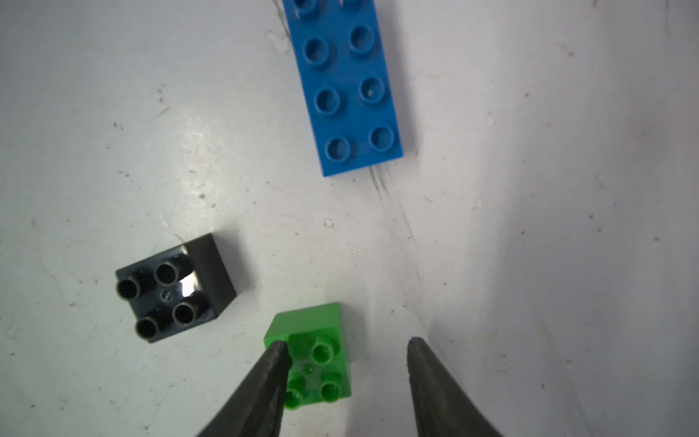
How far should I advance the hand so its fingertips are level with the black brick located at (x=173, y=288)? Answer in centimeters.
The black brick located at (x=173, y=288) is 1.3 cm ahead.
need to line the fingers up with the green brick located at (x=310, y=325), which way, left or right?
Left, I think.
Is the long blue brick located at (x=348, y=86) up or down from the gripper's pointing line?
In the gripper's own frame, the vertical direction toward the long blue brick located at (x=348, y=86) is up.
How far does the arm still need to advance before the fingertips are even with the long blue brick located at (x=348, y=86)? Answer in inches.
Approximately 1.5 in.
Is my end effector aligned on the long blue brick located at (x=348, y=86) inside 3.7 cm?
No.
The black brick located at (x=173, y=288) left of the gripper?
Yes.
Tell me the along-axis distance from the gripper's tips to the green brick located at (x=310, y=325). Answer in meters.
Around 0.010 m forward.
